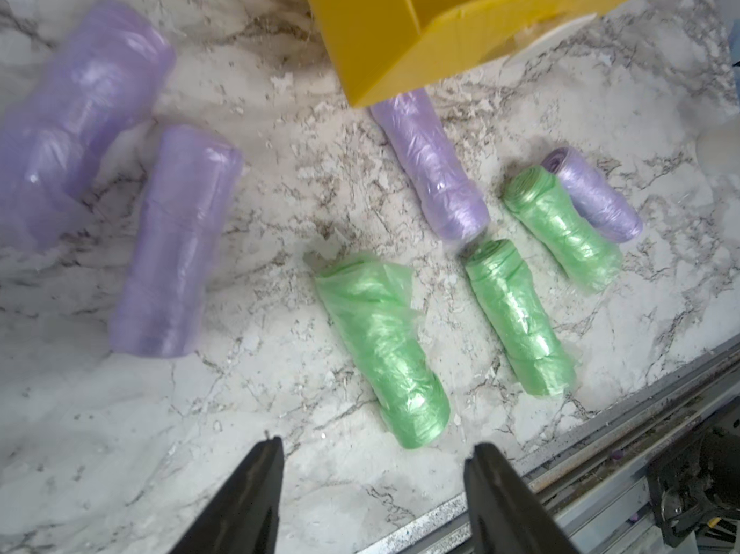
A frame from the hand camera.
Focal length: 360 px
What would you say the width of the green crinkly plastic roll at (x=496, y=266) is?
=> Approximately 3.6 centimetres.
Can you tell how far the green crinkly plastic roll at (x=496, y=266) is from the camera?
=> Roughly 25.2 centimetres from the viewpoint.
